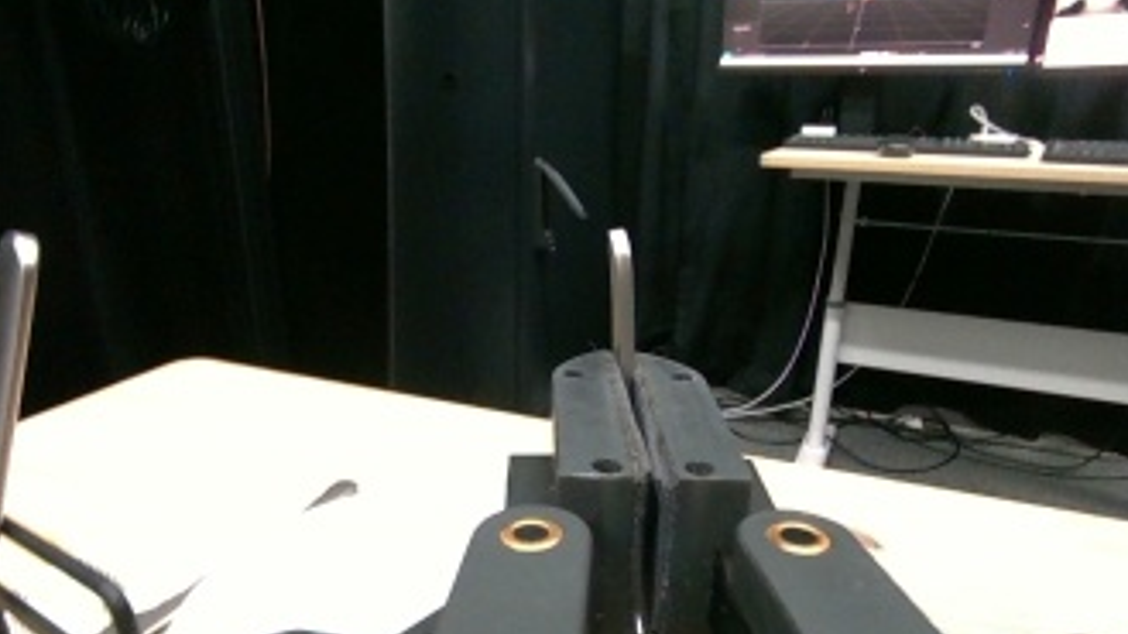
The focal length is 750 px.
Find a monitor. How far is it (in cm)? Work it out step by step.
Location: (848, 15)
Endpoints: (725, 13), (1037, 13)
Span in the image = 1037 - 725 = 312 px
True span ≈ 59.0 cm
Distance = focal length * true span / span in the image = 750 * 59.0 / 312 = 141.8 cm
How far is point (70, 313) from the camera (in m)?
1.25
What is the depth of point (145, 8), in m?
1.25
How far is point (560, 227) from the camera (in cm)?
167.9
